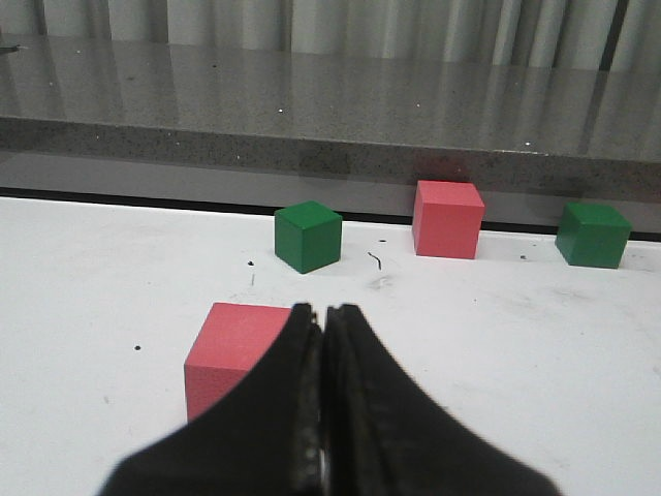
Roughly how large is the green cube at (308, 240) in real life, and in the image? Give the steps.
Physical span ~ 7.0 cm
Edges: (308, 202), (308, 271)
Span in pixels = 271 - 202 = 69 px
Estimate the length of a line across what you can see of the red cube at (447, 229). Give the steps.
Physical span ~ 8.1 cm
Edges: (446, 256), (451, 182)
Span in pixels = sqrt((451 - 446)**2 + (256 - 182)**2) = 74 px
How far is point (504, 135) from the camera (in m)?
0.59
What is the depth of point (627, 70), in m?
1.12
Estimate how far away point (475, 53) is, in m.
1.15
